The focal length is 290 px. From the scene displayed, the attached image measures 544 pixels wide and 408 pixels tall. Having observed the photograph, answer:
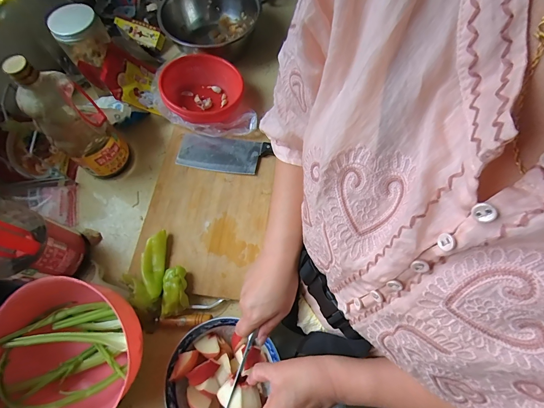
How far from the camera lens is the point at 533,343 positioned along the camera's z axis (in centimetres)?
16.0

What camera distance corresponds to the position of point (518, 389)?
0.18 m

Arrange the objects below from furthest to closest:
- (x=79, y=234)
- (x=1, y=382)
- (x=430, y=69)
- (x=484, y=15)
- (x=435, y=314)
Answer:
(x=79, y=234) → (x=1, y=382) → (x=435, y=314) → (x=430, y=69) → (x=484, y=15)

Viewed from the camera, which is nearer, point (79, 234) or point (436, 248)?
point (436, 248)

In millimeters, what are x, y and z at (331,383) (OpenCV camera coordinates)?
(67, 200, 327)

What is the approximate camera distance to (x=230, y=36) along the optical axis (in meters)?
0.76

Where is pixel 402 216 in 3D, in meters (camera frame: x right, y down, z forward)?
(0.082, 0.008, 0.185)

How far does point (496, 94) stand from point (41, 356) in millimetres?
608

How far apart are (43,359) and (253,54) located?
2.391ft

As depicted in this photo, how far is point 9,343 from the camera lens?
415 millimetres

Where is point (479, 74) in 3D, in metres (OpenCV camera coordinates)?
(0.109, -0.068, 0.154)

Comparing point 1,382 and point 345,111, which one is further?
point 1,382

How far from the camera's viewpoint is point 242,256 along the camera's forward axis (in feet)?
1.78

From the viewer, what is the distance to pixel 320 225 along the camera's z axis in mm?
250

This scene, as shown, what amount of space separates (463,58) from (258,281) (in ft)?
1.02

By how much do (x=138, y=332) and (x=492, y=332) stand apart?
418 millimetres

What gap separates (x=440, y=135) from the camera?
0.555 feet

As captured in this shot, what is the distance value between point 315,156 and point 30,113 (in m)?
0.46

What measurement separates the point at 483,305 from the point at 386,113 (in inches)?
5.01

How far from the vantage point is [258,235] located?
56.0 cm

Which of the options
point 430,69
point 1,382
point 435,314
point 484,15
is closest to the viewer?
point 484,15

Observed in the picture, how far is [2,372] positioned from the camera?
40.2 cm

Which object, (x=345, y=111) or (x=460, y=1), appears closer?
(x=460, y=1)
